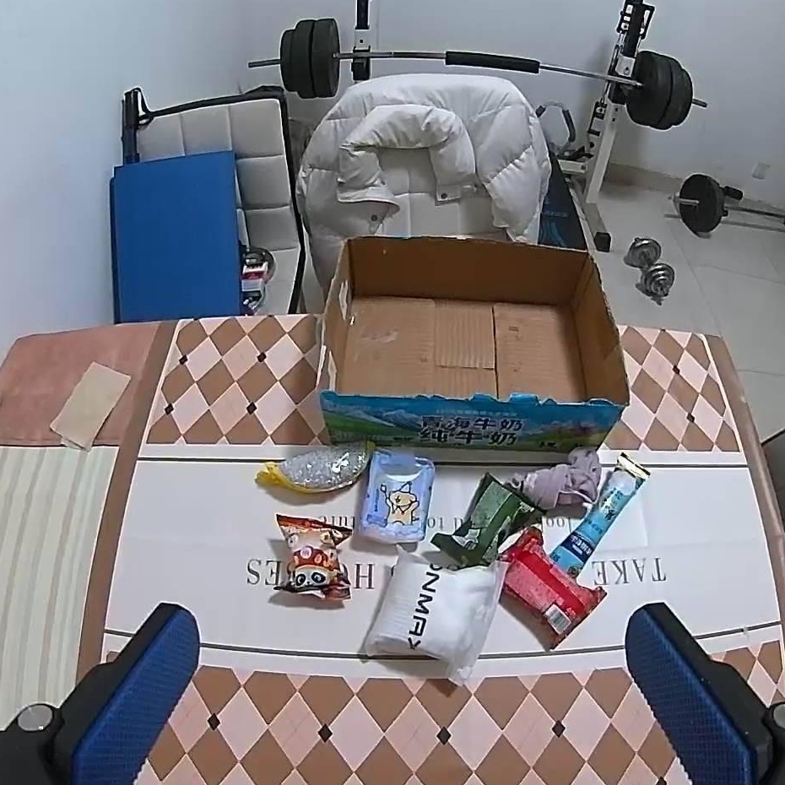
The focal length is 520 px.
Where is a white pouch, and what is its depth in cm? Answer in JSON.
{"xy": [433, 610], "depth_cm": 47.1}
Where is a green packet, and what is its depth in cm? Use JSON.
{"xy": [499, 511], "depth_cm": 53.2}
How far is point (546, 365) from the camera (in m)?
0.668
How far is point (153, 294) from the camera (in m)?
1.018
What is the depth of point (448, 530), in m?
0.568
